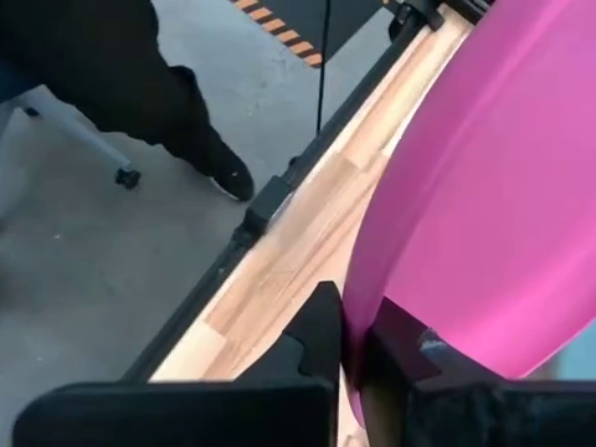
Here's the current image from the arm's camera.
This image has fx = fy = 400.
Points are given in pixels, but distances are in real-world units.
Checking: how far is pixel (276, 198) from pixel (56, 181)?
Answer: about 93.3 centimeters
Pixel (276, 198) and pixel (132, 255): which one is nearer to the camera?
Answer: pixel (276, 198)
Depth estimate for pixel (277, 90), please.
Answer: about 132.8 centimeters
Of pixel (240, 101) and pixel (56, 181), which is a longer way from the camera?
Answer: pixel (240, 101)
Estimate the true distance between pixel (132, 255) and pixel (240, 101).
Answer: about 58.8 centimeters
Give the depth of pixel (8, 114) relative to the camera.
Answer: about 98.2 centimeters
distance pixel (558, 85) and pixel (8, 114)
Answer: about 119.4 centimeters
what is distance of pixel (558, 85) to the camera
Answer: about 10.6 centimeters
